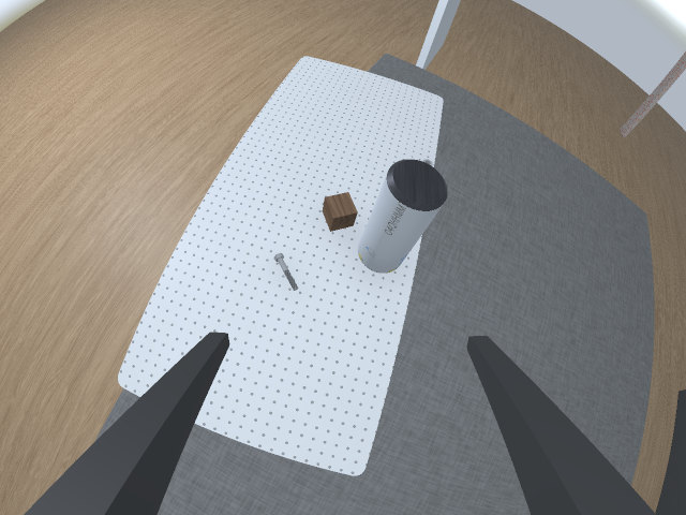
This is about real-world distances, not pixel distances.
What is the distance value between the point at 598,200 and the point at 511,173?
21.6 cm

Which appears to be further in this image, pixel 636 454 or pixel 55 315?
pixel 55 315

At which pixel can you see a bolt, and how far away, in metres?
[285,269], 0.349 metres

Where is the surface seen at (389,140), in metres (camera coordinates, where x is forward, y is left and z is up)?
(0.465, -0.067, 0.169)

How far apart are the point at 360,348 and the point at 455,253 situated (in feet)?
0.55

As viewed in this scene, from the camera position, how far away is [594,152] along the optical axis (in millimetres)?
1681

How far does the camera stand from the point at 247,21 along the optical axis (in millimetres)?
1697

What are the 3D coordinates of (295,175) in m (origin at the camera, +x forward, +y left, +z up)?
(0.412, 0.060, 0.103)

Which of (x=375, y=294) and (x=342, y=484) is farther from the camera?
(x=375, y=294)

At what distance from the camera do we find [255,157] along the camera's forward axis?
417 millimetres

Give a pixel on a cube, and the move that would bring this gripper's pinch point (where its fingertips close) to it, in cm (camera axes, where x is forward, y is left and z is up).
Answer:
[339, 211], offset (25.8, 0.6, 7.7)

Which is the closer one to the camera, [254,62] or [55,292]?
[55,292]

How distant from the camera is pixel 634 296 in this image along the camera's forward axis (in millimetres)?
425

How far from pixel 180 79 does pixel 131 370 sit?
159.6 centimetres

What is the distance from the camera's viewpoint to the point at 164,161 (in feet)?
3.81

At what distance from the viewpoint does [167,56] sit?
4.813 feet

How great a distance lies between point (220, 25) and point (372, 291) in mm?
2117

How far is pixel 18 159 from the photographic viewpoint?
3.492 ft

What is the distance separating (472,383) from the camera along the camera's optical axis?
0.33 metres

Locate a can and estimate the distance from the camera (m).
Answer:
(401, 214), 0.266 m
